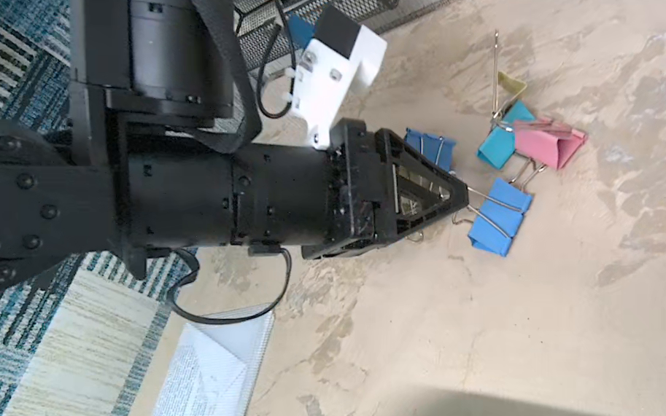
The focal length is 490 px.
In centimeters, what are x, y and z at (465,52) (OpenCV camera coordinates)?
(14.5, -15.2, 52.9)

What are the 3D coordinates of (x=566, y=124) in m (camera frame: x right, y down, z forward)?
(0.193, -0.064, 0.385)

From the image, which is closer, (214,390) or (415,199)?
(415,199)

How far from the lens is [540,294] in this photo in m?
0.33

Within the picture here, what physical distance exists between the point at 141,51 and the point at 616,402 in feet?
1.00

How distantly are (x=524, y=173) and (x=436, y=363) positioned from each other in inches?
6.45

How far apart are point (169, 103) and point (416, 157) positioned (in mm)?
151

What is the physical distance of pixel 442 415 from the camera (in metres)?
0.34

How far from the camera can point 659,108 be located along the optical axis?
1.093 ft

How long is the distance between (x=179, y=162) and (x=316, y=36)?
0.12m

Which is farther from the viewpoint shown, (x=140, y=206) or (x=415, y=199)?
(x=415, y=199)

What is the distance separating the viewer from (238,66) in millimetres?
278

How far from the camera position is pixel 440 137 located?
0.45m

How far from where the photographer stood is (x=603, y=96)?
375 millimetres

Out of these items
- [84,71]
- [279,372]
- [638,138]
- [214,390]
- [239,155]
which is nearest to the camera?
[84,71]

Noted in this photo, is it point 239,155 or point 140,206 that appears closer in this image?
point 140,206

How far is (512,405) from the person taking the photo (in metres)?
0.30

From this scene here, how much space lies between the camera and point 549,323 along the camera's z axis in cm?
31.2

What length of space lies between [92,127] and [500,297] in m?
0.27

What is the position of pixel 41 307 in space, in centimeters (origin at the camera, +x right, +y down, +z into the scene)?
(-34.6, 12.0, 67.5)

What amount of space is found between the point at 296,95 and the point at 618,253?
0.24 m

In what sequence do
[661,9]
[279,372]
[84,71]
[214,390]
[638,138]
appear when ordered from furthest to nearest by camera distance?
[214,390] → [279,372] → [661,9] → [638,138] → [84,71]

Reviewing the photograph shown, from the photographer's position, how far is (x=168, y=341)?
670 mm
